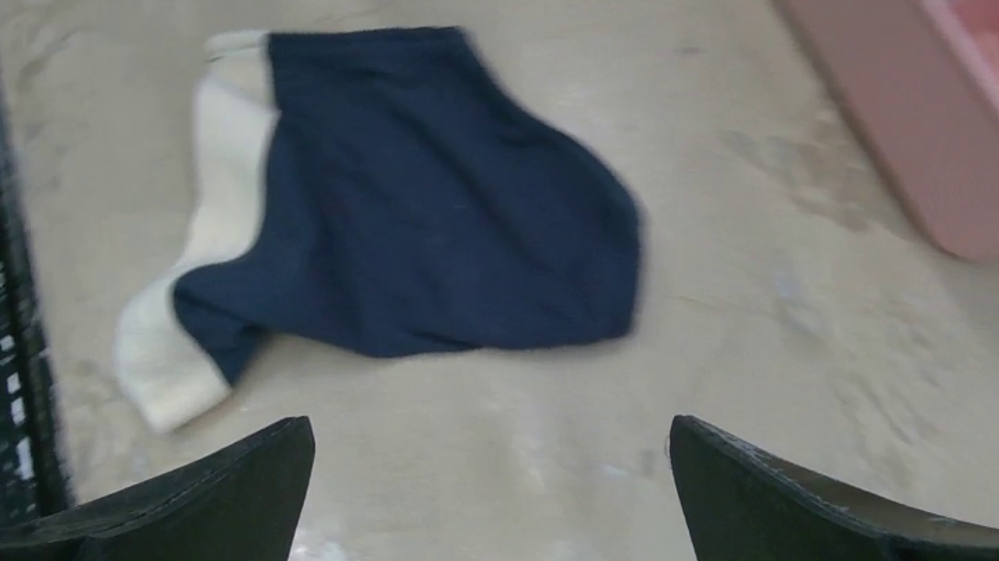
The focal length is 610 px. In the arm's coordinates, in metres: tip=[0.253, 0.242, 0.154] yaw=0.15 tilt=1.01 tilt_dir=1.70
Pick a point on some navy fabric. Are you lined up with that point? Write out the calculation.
Navy fabric: pixel (449, 236)
Spot straight below the gripper: (483, 438)
Error right in the image ≈ -0.016 m
Error up in the image ≈ 0.100 m
Image right, in the arm's axes = (cos(yaw), sin(yaw)) = (cos(0.15), sin(0.15)) = (0.989, 0.149)
Image up, in the arm's axes = (-sin(yaw), cos(yaw)) = (-0.149, 0.989)
Move = error right · image right + error up · image up = -0.016 · (0.989, 0.149) + 0.100 · (-0.149, 0.989) = (-0.031, 0.097) m
New position = tip + move = (0.253, 0.242) + (-0.031, 0.097) = (0.222, 0.339) m
Length of the move = √((-0.031)² + 0.097²) = 0.102 m
Lined up (within 0.02 m)? 0.102 ≥ 0.02, so no
